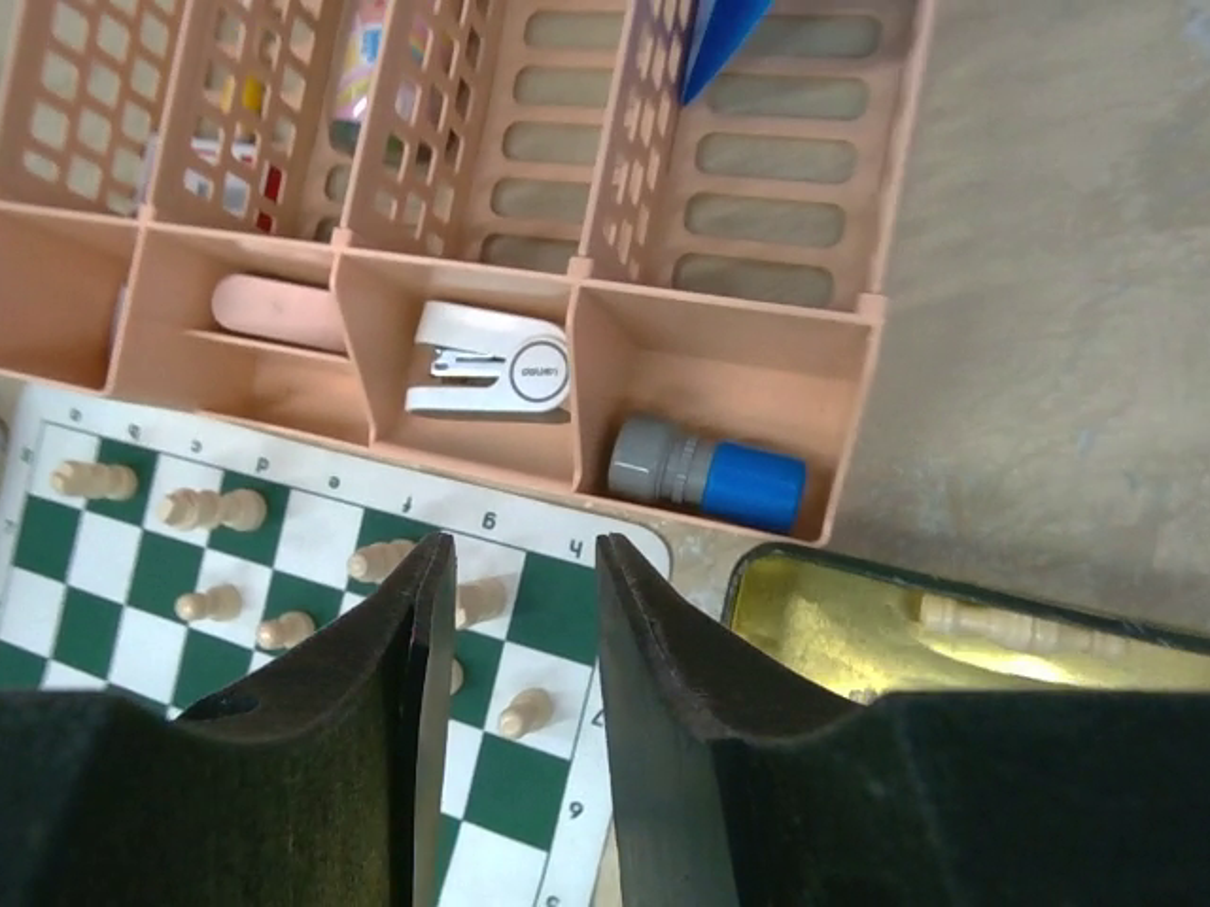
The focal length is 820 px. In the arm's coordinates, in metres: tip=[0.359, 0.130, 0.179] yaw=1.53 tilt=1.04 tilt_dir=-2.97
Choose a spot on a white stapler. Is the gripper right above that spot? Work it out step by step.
White stapler: pixel (481, 361)
Spot straight below the gripper: (676, 554)
Offset right in the picture ~ -0.058 m
Offset up in the picture ~ 0.066 m
Picture right, in the arm's axes = (cos(yaw), sin(yaw)) = (cos(1.53), sin(1.53)) = (0.041, 0.999)
Picture up, in the arm's axes = (-sin(yaw), cos(yaw)) = (-0.999, 0.041)
Move = offset right * picture right + offset up * picture up = -0.058 * (0.041, 0.999) + 0.066 * (-0.999, 0.041) = (-0.068, -0.055) m
Target = tip + move = (0.359, 0.130) + (-0.068, -0.055) = (0.291, 0.075) m
Distance to move = sqrt((-0.068)**2 + (-0.055)**2) = 0.087 m
Lined up (within 0.02 m)? 0.087 >= 0.02, so no
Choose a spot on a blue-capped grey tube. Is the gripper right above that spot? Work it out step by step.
Blue-capped grey tube: pixel (709, 473)
Spot straight below the gripper: (676, 554)
Offset right in the picture ~ 0.017 m
Offset up in the picture ~ 0.027 m
Picture right, in the arm's axes = (cos(yaw), sin(yaw)) = (cos(1.53), sin(1.53)) = (0.041, 0.999)
Picture up, in the arm's axes = (-sin(yaw), cos(yaw)) = (-0.999, 0.041)
Move = offset right * picture right + offset up * picture up = 0.017 * (0.041, 0.999) + 0.027 * (-0.999, 0.041) = (-0.026, 0.018) m
Target = tip + move = (0.359, 0.130) + (-0.026, 0.018) = (0.333, 0.148) m
Distance to move = sqrt((-0.026)**2 + 0.018**2) = 0.032 m
Lined up (within 0.02 m)? 0.032 >= 0.02, so no
